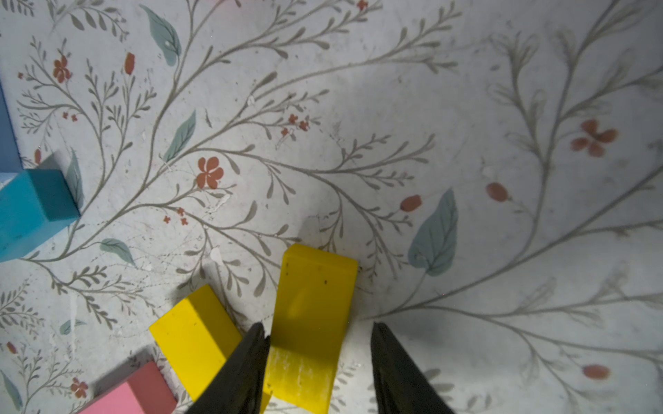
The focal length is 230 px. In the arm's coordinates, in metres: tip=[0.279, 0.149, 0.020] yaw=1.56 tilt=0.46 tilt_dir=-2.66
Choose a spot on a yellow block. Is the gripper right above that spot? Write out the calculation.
Yellow block: at (318, 275)
Where the gripper would land: (323, 335)
Gap right in the picture ≈ -0.001 m
Gap up in the picture ≈ 0.024 m
Picture right, in the arm's axes = (cos(yaw), sin(yaw)) = (cos(1.56), sin(1.56)) = (0.011, 1.000)
Picture up, in the arm's axes = (-sin(yaw), cos(yaw)) = (-1.000, 0.011)
Move = gap right × picture right + gap up × picture up = -0.001 × (0.011, 1.000) + 0.024 × (-1.000, 0.011) = (-0.024, -0.001) m
New position = tip + move = (0.279, 0.149) + (-0.024, -0.001) = (0.255, 0.148) m
Length of the move = √((-0.024)² + (-0.001)²) = 0.024 m
Lined up (within 0.02 m)? 0.024 ≥ 0.02, so no
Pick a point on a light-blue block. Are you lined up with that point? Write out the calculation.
Light-blue block: at (47, 216)
Where the gripper would land: (323, 335)
Gap right in the picture ≈ -0.149 m
Gap up in the picture ≈ 0.040 m
Picture right, in the arm's axes = (cos(yaw), sin(yaw)) = (cos(1.56), sin(1.56)) = (0.011, 1.000)
Picture up, in the arm's axes = (-sin(yaw), cos(yaw)) = (-1.000, 0.011)
Move = gap right × picture right + gap up × picture up = -0.149 × (0.011, 1.000) + 0.040 × (-1.000, 0.011) = (-0.042, -0.149) m
New position = tip + move = (0.279, 0.149) + (-0.042, -0.149) = (0.237, 0.000) m
Length of the move = √((-0.042)² + (-0.149)²) = 0.155 m
Lined up (within 0.02 m)? 0.155 ≥ 0.02, so no
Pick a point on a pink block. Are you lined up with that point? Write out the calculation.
Pink block: at (143, 395)
Where the gripper would land: (323, 335)
Gap right in the picture ≈ -0.096 m
Gap up in the picture ≈ -0.047 m
Picture right, in the arm's axes = (cos(yaw), sin(yaw)) = (cos(1.56), sin(1.56)) = (0.011, 1.000)
Picture up, in the arm's axes = (-sin(yaw), cos(yaw)) = (-1.000, 0.011)
Move = gap right × picture right + gap up × picture up = -0.096 × (0.011, 1.000) + (-0.047) × (-1.000, 0.011) = (0.046, -0.097) m
New position = tip + move = (0.279, 0.149) + (0.046, -0.097) = (0.325, 0.052) m
Length of the move = √(0.046² + (-0.097)²) = 0.107 m
Lined up (within 0.02 m)? 0.107 ≥ 0.02, so no
